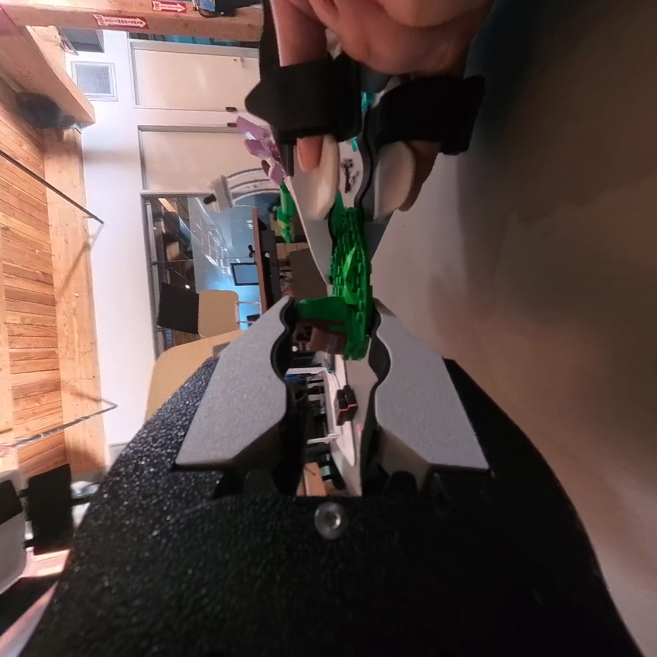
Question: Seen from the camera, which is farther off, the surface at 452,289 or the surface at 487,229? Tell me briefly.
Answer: The more distant is the surface at 452,289.

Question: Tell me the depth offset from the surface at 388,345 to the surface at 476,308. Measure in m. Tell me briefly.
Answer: Roughly 0.053 m farther from the camera.

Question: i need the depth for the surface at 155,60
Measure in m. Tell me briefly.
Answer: That's 3.917 m.

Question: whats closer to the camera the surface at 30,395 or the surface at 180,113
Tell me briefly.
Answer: Should be the surface at 30,395.

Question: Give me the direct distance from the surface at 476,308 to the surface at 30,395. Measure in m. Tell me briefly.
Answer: It comes to 4.363 m.

